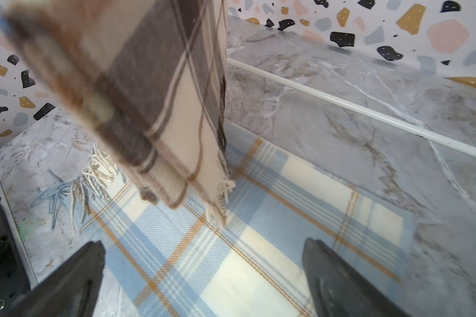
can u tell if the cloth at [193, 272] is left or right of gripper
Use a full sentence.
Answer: To center on the cloth at [193, 272], the arm must translate left.
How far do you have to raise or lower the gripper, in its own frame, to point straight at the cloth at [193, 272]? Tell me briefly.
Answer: Move the gripper 8.4 in down.
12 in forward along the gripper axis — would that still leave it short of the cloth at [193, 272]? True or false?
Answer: False
